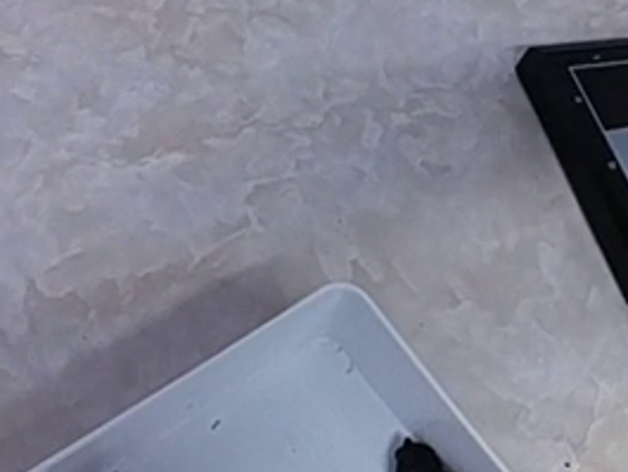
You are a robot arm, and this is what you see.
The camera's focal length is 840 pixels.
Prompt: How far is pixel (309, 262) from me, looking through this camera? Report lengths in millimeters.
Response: approx. 285 millimeters

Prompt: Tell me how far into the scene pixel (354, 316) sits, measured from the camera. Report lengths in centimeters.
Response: approx. 24.7 centimeters

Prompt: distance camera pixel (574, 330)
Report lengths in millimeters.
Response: approx. 288 millimeters

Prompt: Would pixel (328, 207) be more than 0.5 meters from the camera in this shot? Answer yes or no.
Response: no

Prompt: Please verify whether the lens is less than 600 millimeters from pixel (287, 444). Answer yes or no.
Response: yes

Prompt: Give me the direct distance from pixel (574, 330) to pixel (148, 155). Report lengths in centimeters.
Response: approx. 16.4 centimeters

